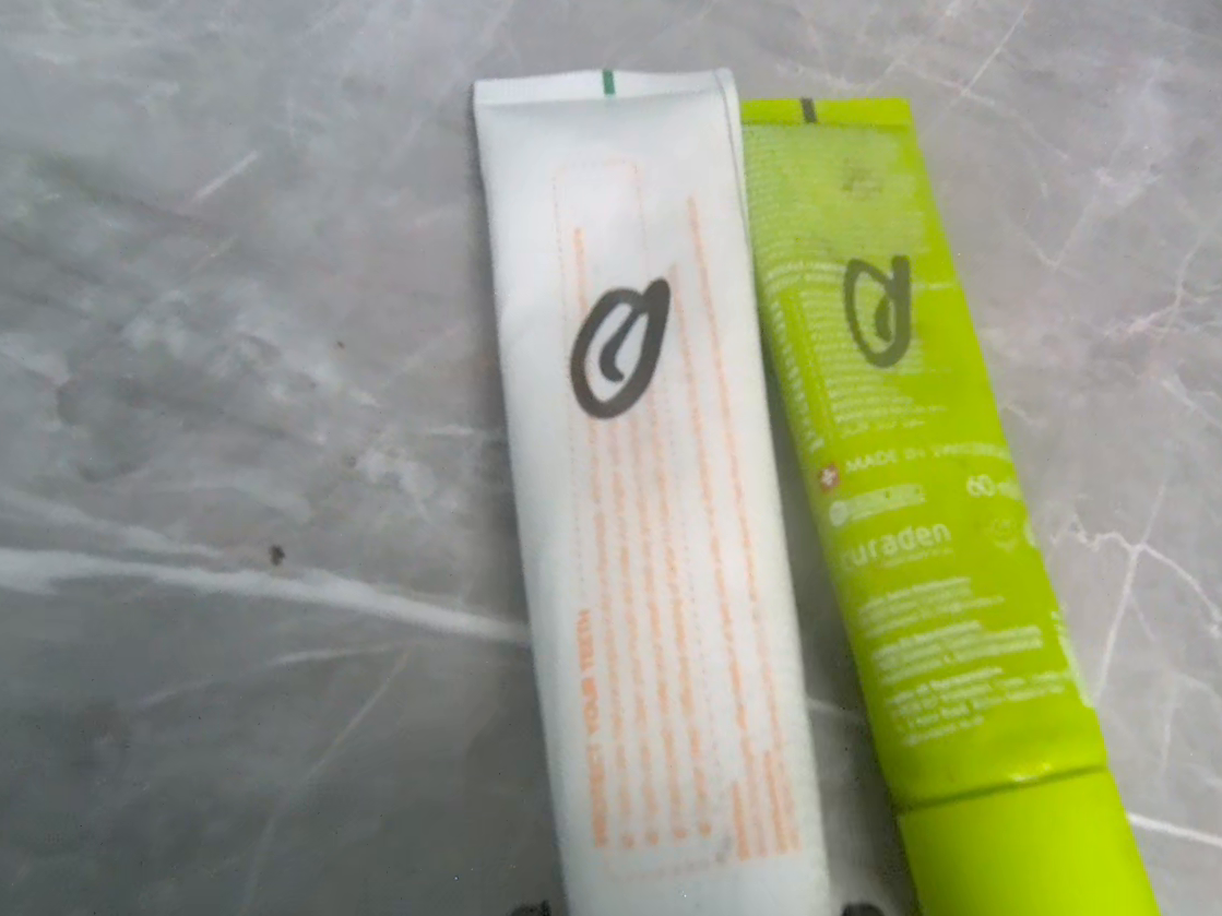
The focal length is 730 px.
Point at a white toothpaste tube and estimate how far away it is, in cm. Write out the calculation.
Position in the image: (659, 549)
Opposite edges: (527, 600), (790, 567)
Apparent size = √((790 − 527)² + (600 − 567)²) = 265 px
Real size ≈ 3.4 cm
Depth = focal length × real size / apparent size = 730 × 3.4 / 265 = 9.4 cm
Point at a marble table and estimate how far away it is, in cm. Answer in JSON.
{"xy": [93, 436], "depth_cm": 10.3}
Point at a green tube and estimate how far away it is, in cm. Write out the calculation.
Position in the image: (932, 549)
Opposite edges: (832, 577), (1029, 516)
Apparent size = √((1029 − 832)² + (577 − 516)²) = 206 px
Real size ≈ 3.0 cm
Depth = focal length × real size / apparent size = 730 × 3.0 / 206 = 10.6 cm
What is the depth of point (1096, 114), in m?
0.17
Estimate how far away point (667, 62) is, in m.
0.15
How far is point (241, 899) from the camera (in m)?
0.09
